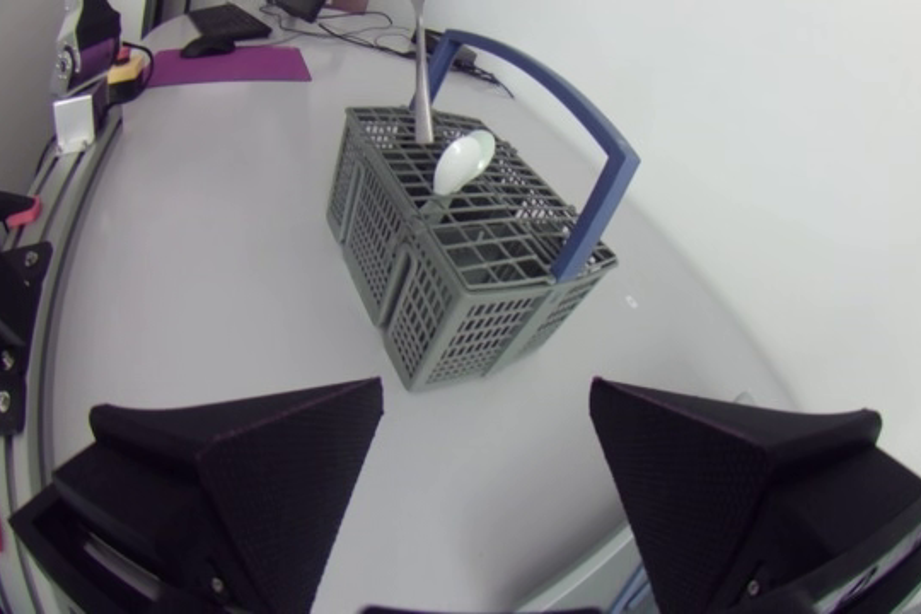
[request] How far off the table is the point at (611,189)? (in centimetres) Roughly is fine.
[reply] 19 cm
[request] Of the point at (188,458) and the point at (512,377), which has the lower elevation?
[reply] the point at (512,377)
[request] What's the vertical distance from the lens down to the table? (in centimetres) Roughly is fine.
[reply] 25 cm
